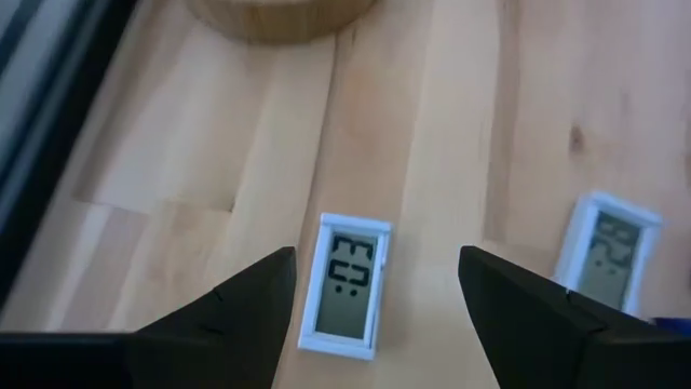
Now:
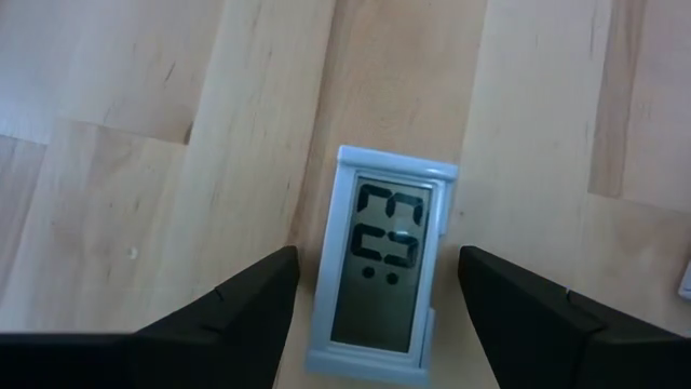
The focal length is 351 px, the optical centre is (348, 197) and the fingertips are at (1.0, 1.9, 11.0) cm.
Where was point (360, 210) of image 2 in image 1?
[334, 251]
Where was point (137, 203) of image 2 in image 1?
[199, 251]
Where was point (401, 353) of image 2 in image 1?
[358, 339]
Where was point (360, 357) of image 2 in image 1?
[333, 341]
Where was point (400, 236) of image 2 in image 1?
[358, 266]
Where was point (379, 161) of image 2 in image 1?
[345, 222]
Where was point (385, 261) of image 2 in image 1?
[349, 282]
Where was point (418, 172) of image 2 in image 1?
[369, 228]
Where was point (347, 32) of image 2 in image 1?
[329, 145]
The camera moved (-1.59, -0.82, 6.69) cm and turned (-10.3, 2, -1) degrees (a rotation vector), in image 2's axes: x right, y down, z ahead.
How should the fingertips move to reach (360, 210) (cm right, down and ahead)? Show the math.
Match in image 1: (334, 251)
Lens distortion: small
With the camera's turn undone = (334, 251) rotated by (10.3, -2, 1) degrees = (322, 187)
Shift in x = 322 - 360 = -38 px
Pixels from centre = 322 - 348 = -26 px
Depth = (focal length · move right - pixels from centre · move ahead) / shift = (351 · (-1.59) - (-26) · 6.69) / (-38) = (-558.09 - (-173.94)) / (-38) = -384.15 / (-38) = 10.1 cm
Right of the camera = (x - centre x) · depth / focal length = (360 - 348) · 10.1 / 351 = 0.3 cm
Down from the camera = (y - centre y) · depth / focal length = (210 - 197) · 10.1 / 351 = 0.4 cm
From the fingertips = (right, down, depth) - fingertips = (0.3, 0.4, 10.1) - (1.0, 1.9, 11.0) = (-0.7, -1.5, -0.9) cm
Between the fingers? maybe
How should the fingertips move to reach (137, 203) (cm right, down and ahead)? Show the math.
Match in image 1: (199, 251)
Lens distortion: small
With the camera's turn undone = (199, 251) rotated by (10.3, -2, 1) degrees = (186, 185)
Shift in x = 186 - 137 = 49 px
Pixels from centre = 186 - 348 = -162 px
Depth = (focal length · move right - pixels from centre · move ahead) / shift = (351 · (-1.59) - (-162) · 6.69) / 49 = (-558.09 - (-1083.78)) / 49 = 525.69 / 49 = 10.7 cm
Right of the camera = (x - centre x) · depth / focal length = (137 - 348) · 10.7 / 351 = -6.4 cm
Down from the camera = (y - centre y) · depth / focal length = (203 - 197) · 10.7 / 351 = 0.2 cm
From the fingertips = (right, down, depth) - fingertips = (-6.4, 0.2, 10.7) - (1.0, 1.9, 11.0) = (-7.4, -1.7, -0.3) cm
Between the fingers? no
